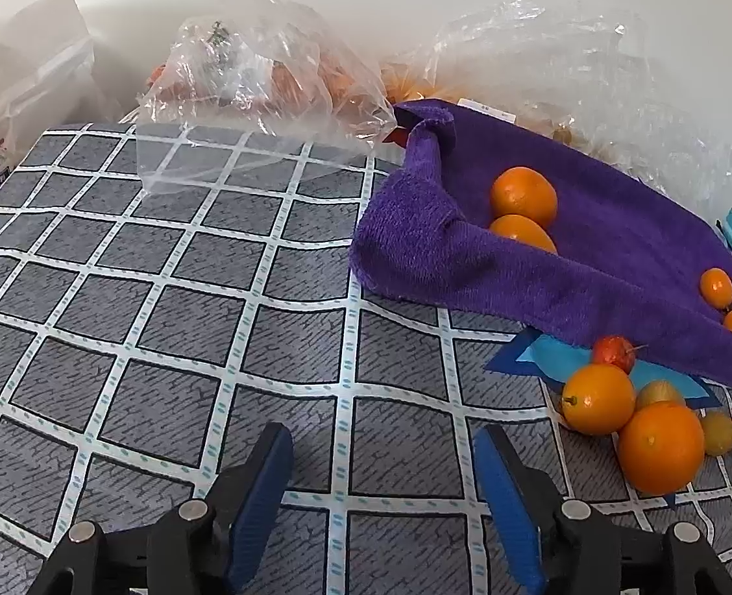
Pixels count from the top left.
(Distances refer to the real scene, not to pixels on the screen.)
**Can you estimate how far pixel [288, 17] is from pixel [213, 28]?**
around 6.6 centimeters

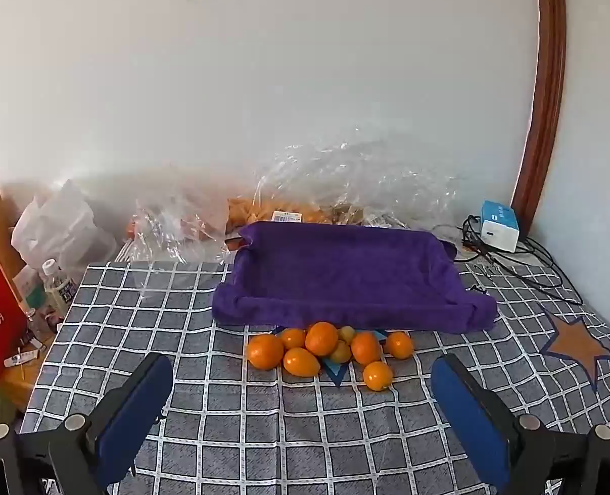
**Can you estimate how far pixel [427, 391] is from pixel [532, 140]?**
around 69.8 centimeters

